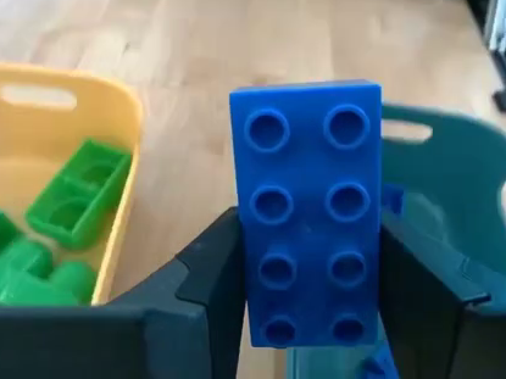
Is the blue block at (x=306, y=127) to the left or right of the teal bin at (x=452, y=170) in the image?
A: left
B: right
A
Is the blue block at (x=306, y=127) under 5.8 cm across?
A: Yes
B: No
A
If the teal bin at (x=452, y=170) stays put, does the blue block at (x=306, y=127) need a nudge closer to the camera or farther from the camera to meet it?
A: closer
B: farther
B
To get to the green block at (x=73, y=204), which way along the depth axis does the blue block at (x=306, y=127) move, closer to the camera or farther from it?
A: closer
B: farther
B
Which way along the image's horizontal axis does the blue block at (x=306, y=127) need to go to meet the green block at (x=73, y=204)? Select left or right.
A: left
B: right
A
